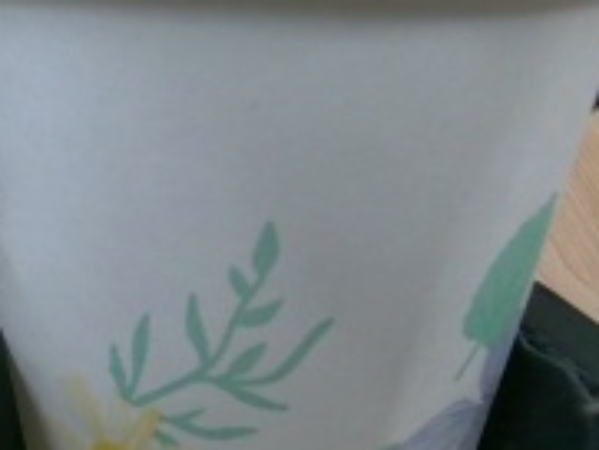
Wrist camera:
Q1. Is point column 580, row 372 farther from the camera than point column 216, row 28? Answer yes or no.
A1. yes

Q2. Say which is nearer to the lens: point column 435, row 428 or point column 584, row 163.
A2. point column 435, row 428

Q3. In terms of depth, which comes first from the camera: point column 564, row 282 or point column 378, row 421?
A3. point column 378, row 421

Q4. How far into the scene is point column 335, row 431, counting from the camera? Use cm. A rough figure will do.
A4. 7

